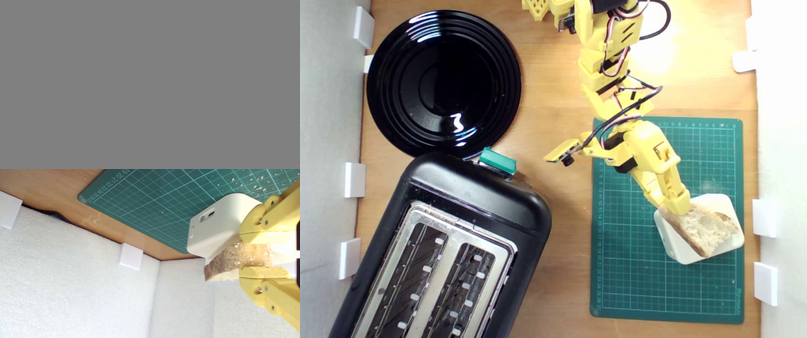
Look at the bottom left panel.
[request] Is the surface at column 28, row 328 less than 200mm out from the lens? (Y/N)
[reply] N.
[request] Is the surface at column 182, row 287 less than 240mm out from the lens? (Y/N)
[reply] N.
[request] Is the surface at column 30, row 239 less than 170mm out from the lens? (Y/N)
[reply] N.
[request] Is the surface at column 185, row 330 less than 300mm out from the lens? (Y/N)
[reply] N.
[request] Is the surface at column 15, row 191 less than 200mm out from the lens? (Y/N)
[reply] N.
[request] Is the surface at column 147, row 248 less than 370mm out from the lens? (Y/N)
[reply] N.
